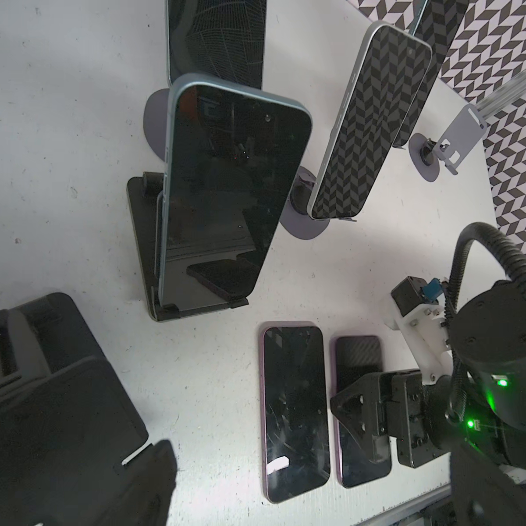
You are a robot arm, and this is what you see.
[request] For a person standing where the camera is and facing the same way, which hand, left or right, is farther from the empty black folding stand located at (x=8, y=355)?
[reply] Right
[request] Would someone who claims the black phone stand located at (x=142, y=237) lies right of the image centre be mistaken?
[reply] Yes
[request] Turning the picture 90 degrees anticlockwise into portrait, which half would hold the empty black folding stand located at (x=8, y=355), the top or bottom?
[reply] Bottom
